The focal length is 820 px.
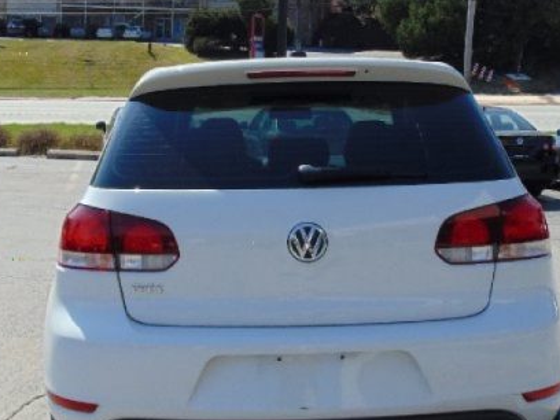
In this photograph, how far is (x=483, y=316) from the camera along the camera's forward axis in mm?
3149

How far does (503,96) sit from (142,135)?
4450 cm

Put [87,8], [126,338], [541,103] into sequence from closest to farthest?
[126,338], [541,103], [87,8]

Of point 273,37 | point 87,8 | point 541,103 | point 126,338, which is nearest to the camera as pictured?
point 126,338

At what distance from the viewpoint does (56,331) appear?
3.23 m

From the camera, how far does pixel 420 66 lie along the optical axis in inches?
137

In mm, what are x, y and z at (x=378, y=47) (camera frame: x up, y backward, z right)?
(14569, -73210, 8788)

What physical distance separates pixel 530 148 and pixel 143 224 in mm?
10098

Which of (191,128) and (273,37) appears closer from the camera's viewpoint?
(191,128)

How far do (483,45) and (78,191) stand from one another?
149 feet

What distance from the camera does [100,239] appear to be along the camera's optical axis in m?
3.17

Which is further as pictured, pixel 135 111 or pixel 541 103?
pixel 541 103

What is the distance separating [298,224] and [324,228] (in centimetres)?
10

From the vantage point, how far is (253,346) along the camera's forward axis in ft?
9.96

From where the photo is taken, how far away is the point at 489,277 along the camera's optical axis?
10.4ft

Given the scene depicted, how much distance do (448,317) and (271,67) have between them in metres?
1.23

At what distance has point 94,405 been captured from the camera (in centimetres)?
314

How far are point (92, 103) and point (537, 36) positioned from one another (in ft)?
102

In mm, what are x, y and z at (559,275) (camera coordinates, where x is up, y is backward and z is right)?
(-623, -7867, 2674)

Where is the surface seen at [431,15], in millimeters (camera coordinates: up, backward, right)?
(12403, -52124, 9683)

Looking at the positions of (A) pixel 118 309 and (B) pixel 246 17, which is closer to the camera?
(A) pixel 118 309

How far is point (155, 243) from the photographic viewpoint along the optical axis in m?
3.11

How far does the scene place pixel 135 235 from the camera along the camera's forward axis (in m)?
3.13
